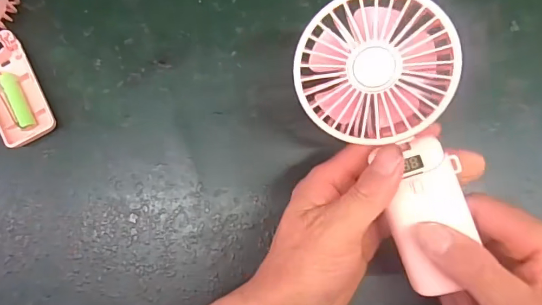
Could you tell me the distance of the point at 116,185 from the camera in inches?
13.22

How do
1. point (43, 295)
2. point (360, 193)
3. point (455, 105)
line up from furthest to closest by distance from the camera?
point (455, 105) → point (43, 295) → point (360, 193)

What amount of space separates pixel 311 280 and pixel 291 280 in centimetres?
1.3

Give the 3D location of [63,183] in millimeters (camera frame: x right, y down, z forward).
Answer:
(-173, 26, 333)

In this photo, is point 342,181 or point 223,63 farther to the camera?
point 223,63

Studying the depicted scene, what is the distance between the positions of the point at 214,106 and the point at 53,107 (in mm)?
136

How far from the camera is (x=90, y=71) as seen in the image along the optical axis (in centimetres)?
34.3

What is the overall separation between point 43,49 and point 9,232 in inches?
6.24

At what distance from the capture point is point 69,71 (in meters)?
0.341

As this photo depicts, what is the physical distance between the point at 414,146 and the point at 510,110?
0.137 metres

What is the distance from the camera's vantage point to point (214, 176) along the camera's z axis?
13.42 inches

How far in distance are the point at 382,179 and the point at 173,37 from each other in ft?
0.677

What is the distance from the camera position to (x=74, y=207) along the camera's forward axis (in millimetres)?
331

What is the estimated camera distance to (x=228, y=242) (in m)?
0.340

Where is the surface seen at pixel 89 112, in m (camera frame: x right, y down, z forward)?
(-0.154, -0.034, 0.340)

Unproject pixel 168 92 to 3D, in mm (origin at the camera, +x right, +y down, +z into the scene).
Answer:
(-86, -50, 346)

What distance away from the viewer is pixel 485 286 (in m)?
0.248

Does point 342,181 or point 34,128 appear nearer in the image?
point 342,181

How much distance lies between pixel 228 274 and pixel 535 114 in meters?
0.264

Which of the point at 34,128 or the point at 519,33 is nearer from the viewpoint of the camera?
the point at 34,128

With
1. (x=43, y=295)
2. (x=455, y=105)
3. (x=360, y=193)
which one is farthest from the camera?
(x=455, y=105)

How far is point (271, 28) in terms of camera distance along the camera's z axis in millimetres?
357

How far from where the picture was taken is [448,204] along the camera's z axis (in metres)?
0.267
